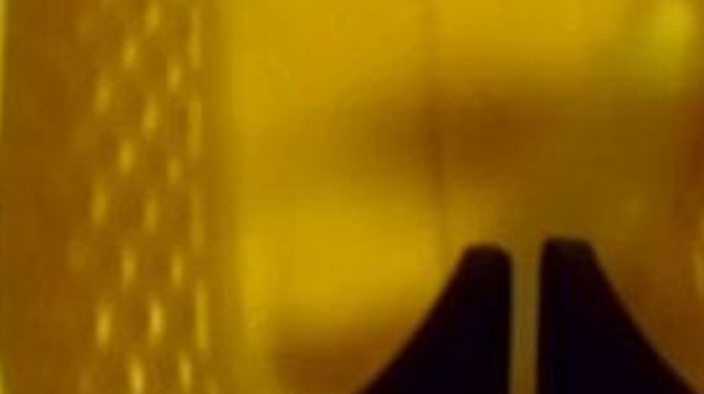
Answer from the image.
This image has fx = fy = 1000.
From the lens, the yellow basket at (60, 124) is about 22.0 cm away.
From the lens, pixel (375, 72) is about 28.6 cm away.
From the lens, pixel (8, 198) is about 19.7 cm away.
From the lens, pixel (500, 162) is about 27.4 cm away.
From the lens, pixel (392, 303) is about 27.3 cm away.
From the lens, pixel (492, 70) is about 28.0 cm away.
